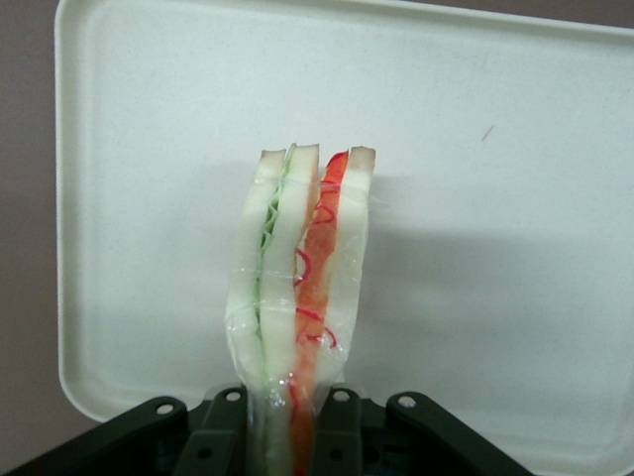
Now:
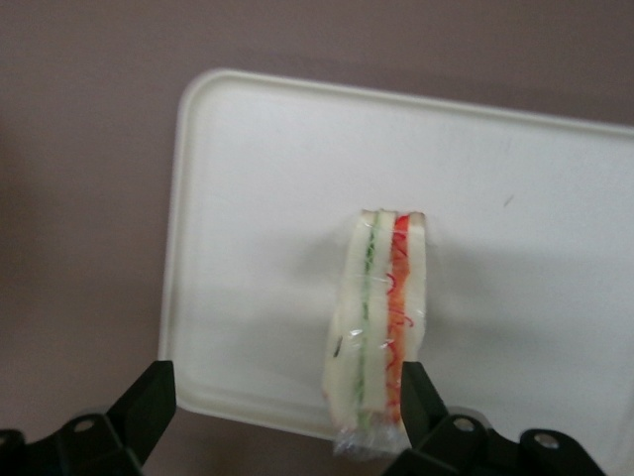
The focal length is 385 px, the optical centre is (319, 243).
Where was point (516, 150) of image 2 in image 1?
[495, 66]
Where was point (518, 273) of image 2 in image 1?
[502, 223]
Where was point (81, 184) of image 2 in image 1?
out of view
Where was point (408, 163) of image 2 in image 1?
[361, 88]
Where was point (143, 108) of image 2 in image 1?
[1, 24]
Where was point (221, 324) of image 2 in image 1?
[137, 310]
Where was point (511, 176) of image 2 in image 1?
[490, 100]
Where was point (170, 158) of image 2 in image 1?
[50, 94]
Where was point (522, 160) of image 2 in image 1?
[502, 79]
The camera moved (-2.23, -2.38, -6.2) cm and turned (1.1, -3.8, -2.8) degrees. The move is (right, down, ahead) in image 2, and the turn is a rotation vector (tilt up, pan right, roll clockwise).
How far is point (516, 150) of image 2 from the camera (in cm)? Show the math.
Match in image 1: (495, 66)
Lens distortion: small
With the camera's turn undone = (495, 66) rotated by (-1.1, 3.8, 2.8) degrees = (534, 79)
Shift in y = 79 - 150 = -71 px
Pixels from centre = 79 - 243 = -164 px
Depth = (focal length * move down - pixels from centre * move ahead) / shift = (385 * (-2.38) - (-164) * (-6.2)) / (-71) = (-916.3 - 1016.8) / (-71) = -1933.1 / (-71) = 27.2 cm
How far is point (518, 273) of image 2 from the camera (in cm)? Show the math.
Match in image 1: (502, 223)
Lens distortion: small
With the camera's turn undone = (502, 223) rotated by (-1.1, 3.8, 2.8) degrees = (535, 240)
Shift in y = 240 - 273 = -33 px
Pixels from centre = 240 - 243 = -3 px
Depth = (focal length * move down - pixels from centre * move ahead) / shift = (385 * (-2.38) - (-3) * (-6.2)) / (-33) = (-916.3 - 18.6) / (-33) = -934.9 / (-33) = 28.3 cm
